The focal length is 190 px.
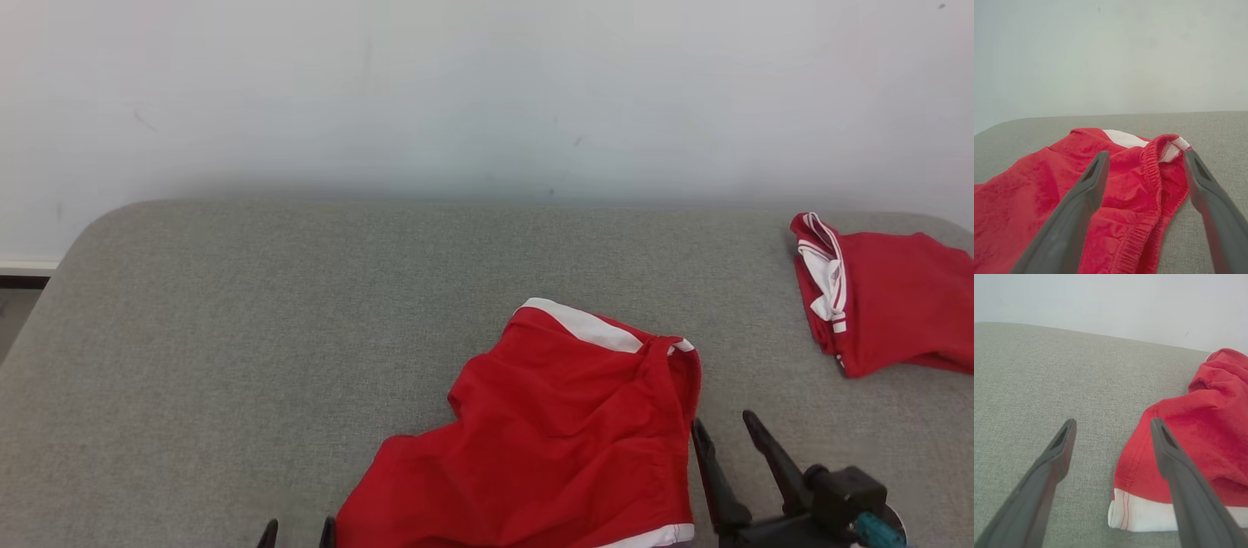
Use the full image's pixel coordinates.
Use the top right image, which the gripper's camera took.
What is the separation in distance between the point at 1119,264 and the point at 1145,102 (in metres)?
0.539

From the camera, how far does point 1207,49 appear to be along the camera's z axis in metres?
0.465

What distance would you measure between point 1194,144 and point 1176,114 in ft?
0.500

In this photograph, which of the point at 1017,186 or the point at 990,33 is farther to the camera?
the point at 990,33

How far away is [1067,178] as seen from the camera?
22.7 centimetres

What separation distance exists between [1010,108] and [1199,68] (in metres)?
0.784

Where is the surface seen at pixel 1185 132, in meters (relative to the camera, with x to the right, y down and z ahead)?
(0.132, -0.009, 0.316)

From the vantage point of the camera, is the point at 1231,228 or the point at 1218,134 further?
the point at 1218,134

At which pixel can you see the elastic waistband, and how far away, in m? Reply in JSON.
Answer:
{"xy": [1153, 167], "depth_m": 0.183}

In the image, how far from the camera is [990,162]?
1.304ft

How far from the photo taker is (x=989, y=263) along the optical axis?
17.9 cm

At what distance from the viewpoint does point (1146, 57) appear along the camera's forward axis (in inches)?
21.67

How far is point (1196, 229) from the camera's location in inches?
6.27

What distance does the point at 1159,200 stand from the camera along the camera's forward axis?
163 millimetres

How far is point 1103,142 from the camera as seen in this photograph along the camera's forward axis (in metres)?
0.265

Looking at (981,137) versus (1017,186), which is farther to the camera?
(981,137)

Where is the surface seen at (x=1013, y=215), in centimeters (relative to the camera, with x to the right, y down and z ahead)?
(-9.8, 8.0, 20.6)

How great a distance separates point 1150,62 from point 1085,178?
53.2cm
